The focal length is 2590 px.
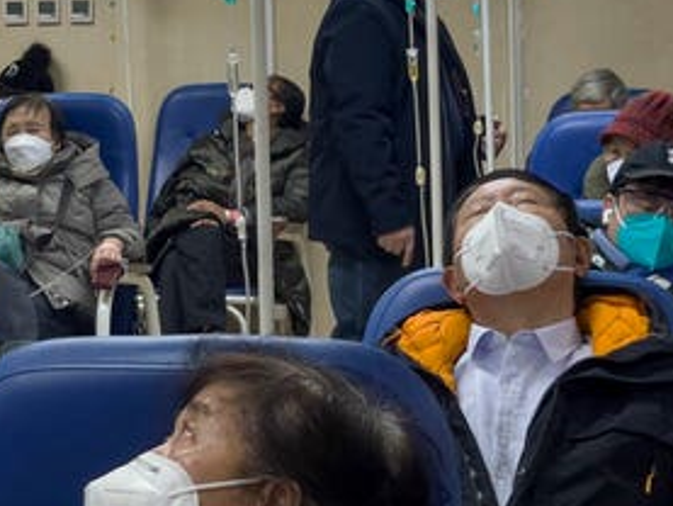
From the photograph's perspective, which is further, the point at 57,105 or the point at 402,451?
the point at 57,105

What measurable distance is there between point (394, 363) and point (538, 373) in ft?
3.05

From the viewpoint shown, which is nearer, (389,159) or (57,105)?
(389,159)

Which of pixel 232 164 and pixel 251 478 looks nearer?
pixel 251 478

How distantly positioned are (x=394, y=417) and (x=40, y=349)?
1.33ft

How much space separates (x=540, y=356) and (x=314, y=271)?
615cm

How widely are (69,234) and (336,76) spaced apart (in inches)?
56.5

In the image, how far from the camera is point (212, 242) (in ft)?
25.5

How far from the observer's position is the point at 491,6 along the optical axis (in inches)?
359

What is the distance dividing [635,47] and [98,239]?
106 inches

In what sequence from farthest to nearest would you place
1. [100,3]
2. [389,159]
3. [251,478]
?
[100,3] > [389,159] > [251,478]

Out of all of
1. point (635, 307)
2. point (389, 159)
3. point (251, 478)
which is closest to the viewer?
point (251, 478)

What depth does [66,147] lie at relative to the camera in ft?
23.6

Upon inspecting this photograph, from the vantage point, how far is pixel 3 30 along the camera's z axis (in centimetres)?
963

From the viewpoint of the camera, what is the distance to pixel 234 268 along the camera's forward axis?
26.4 ft

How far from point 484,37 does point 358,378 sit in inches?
132

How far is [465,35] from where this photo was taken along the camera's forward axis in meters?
9.25

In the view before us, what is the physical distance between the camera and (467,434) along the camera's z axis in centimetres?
312

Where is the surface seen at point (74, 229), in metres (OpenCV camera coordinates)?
(-0.72, -0.06, 7.07)

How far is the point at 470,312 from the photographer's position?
3377 millimetres

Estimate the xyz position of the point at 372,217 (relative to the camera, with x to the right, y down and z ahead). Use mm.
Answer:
(82, -79, 5820)

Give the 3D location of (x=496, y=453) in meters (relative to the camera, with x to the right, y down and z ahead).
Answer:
(0.20, 0.25, 3.26)

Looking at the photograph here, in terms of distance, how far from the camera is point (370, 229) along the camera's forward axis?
19.3 feet
